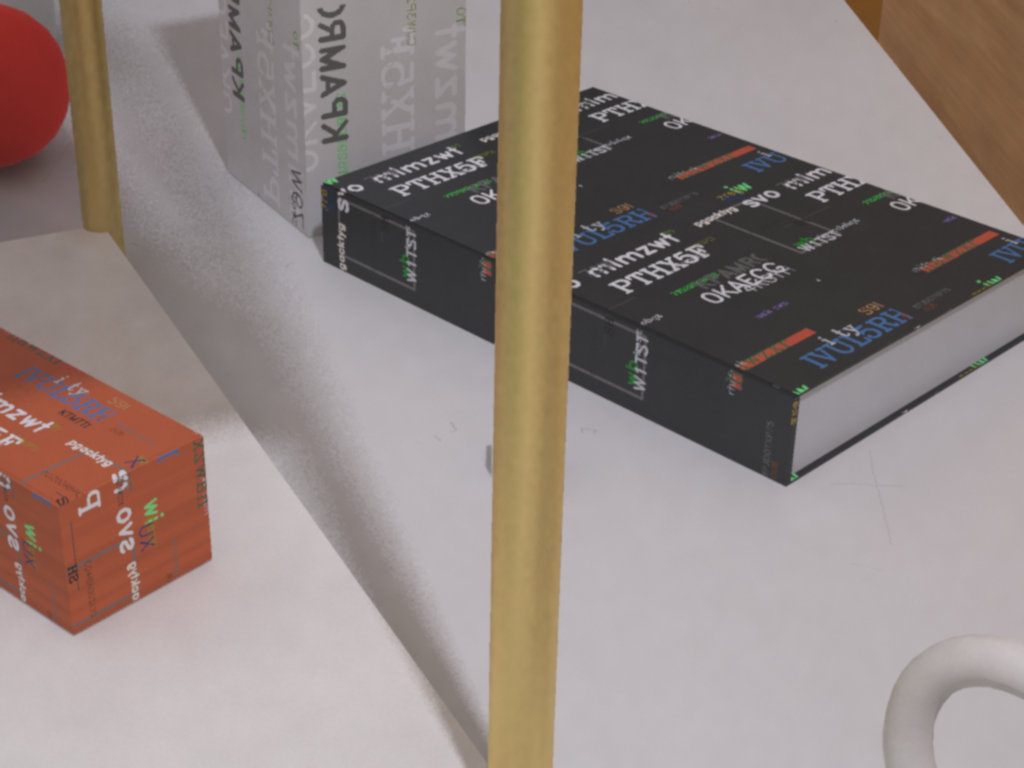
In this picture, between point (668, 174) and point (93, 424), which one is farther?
point (668, 174)

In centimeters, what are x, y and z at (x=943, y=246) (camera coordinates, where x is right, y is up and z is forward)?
(14.2, 4.5, 60.0)

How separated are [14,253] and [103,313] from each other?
57mm

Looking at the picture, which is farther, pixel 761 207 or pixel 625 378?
pixel 761 207

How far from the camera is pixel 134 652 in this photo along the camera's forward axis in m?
0.43

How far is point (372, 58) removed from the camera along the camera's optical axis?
0.65 m

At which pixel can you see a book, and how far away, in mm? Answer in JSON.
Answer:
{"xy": [706, 279], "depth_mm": 575}

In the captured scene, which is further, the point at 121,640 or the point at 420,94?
the point at 420,94

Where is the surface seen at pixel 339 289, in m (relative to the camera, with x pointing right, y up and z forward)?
(-0.060, 0.033, 0.632)

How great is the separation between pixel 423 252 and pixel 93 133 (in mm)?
119

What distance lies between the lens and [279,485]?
1.627 feet

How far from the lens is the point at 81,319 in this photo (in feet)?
1.90

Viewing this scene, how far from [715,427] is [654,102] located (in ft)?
0.95

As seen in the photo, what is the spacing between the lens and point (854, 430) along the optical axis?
1.802ft

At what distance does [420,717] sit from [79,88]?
11.38 inches

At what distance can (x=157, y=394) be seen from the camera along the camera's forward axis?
0.54 metres

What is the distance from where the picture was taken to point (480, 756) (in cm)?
40.2

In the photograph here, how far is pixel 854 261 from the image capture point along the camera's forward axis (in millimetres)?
589
